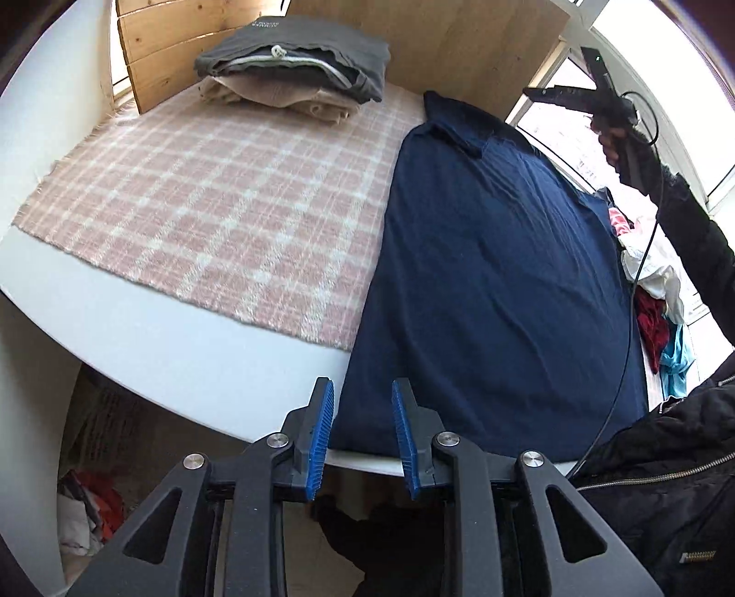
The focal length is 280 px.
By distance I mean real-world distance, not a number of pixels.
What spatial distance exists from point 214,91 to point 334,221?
281 millimetres

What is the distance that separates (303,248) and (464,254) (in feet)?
0.47

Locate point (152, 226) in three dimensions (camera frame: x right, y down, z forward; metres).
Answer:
(-0.169, -0.068, 0.174)

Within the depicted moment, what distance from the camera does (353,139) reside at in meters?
0.30

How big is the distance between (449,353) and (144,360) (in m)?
0.21

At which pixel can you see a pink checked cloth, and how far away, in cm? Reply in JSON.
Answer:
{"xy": [221, 207], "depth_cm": 20.1}

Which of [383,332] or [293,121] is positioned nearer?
[383,332]

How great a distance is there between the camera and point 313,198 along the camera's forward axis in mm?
234

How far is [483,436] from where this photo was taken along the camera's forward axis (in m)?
0.18

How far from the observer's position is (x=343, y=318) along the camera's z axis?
19.3cm

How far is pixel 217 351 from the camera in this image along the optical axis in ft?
0.51

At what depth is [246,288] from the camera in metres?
0.18

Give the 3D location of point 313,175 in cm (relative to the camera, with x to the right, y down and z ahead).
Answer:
(-4.7, -13.1, 24.8)

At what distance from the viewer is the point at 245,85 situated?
242 mm

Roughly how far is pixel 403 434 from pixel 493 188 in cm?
36.2

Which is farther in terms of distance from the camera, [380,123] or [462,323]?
[380,123]

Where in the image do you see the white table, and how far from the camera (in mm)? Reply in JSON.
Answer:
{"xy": [152, 340], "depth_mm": 143}

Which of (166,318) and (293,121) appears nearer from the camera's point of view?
(166,318)

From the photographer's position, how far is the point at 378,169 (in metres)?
0.28
